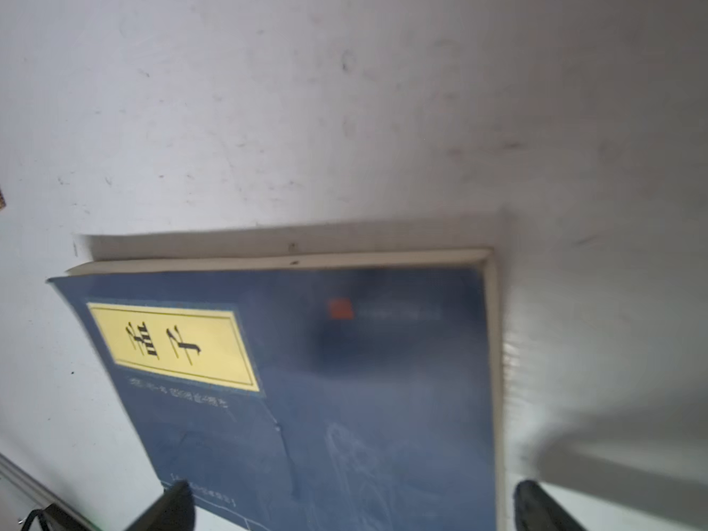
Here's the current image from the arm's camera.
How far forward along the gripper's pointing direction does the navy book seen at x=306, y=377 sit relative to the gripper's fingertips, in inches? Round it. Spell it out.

One inch.

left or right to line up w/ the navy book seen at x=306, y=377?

Left.

